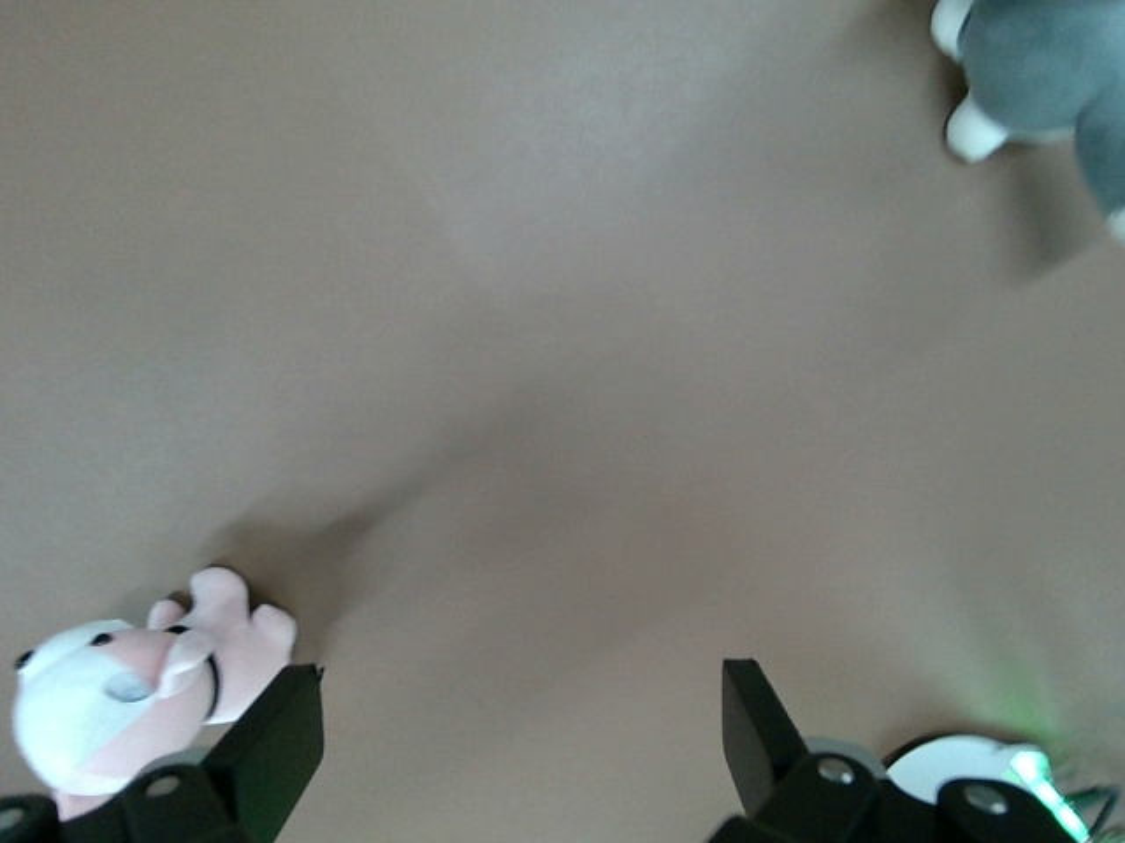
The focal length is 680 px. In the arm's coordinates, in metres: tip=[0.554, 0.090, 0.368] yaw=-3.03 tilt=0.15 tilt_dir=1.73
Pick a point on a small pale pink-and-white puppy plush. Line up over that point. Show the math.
Small pale pink-and-white puppy plush: pixel (115, 694)
Where the gripper would land: (544, 375)
Error right in the image ~ -0.263 m
Error up in the image ~ -0.167 m
Image right, in the arm's axes = (cos(yaw), sin(yaw)) = (cos(-3.03), sin(-3.03)) = (-0.994, -0.111)
Image up, in the arm's axes = (-sin(yaw), cos(yaw)) = (0.111, -0.994)
Move = error right * image right + error up * image up = -0.263 * (-0.994, -0.111) + (-0.167) * (0.111, -0.994) = (0.243, 0.195) m
Target = tip + move = (0.554, 0.090) + (0.243, 0.195) = (0.797, 0.285) m
Distance to move = sqrt(0.243**2 + 0.195**2) = 0.312 m
Already lined up (within 0.02 m)? 0.312 >= 0.02, so no
